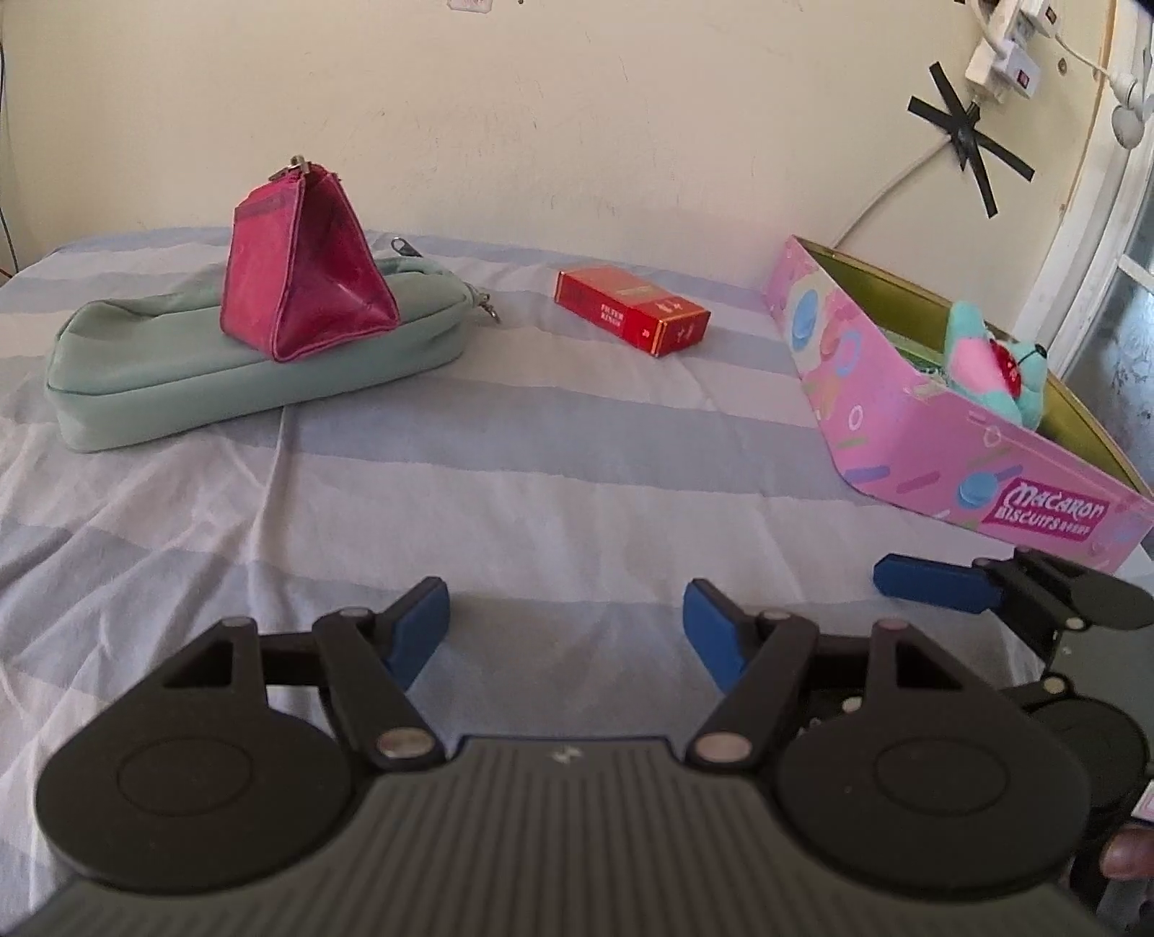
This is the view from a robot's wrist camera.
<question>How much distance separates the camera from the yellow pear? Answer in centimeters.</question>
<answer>no yellow pear visible</answer>
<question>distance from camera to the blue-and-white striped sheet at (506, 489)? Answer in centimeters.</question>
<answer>20.4 cm</answer>
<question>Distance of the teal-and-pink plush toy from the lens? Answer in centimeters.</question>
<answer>25.8 cm</answer>
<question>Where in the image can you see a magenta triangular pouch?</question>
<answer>(306, 279)</answer>
